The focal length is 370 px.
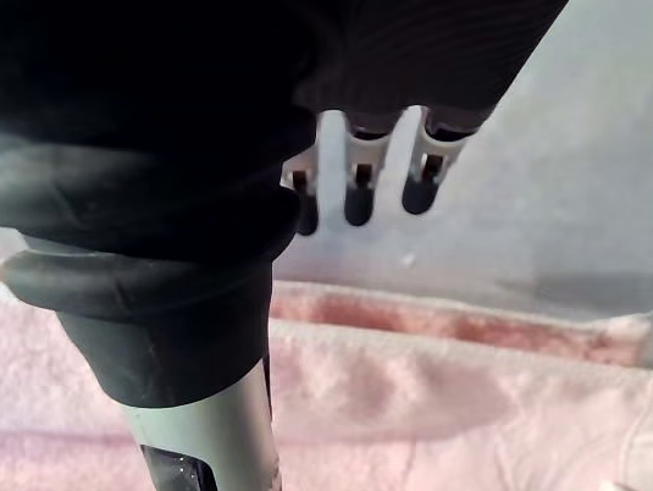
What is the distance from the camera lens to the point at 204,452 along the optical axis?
72 millimetres

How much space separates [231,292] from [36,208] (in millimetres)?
29

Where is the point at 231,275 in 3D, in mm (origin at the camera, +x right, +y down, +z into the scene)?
(-16, 5, 60)

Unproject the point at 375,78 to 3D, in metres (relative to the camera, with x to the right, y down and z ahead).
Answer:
(0.009, -0.032, 0.072)

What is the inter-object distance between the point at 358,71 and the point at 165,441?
79mm

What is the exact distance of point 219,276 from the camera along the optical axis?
0.059 meters

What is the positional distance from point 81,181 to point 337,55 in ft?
0.137

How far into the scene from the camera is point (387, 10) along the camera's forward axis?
56 millimetres

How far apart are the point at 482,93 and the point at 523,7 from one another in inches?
0.92

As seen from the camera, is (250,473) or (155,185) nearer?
(155,185)

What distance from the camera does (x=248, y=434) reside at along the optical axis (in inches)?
3.02

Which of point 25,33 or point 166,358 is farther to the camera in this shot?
point 166,358

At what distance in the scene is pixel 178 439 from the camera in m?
0.070

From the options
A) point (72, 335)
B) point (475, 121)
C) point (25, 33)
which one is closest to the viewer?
point (25, 33)

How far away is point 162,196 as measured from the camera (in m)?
0.050

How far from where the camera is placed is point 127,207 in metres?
0.050

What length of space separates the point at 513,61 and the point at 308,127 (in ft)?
0.147

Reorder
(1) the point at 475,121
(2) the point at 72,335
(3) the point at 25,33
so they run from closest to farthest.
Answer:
1. (3) the point at 25,33
2. (2) the point at 72,335
3. (1) the point at 475,121

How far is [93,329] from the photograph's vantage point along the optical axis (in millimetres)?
61

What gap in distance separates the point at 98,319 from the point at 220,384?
0.081ft

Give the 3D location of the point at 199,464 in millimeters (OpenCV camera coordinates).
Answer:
(-26, 44, 73)

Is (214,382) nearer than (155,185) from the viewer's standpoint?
No

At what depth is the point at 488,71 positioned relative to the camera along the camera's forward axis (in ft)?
0.247
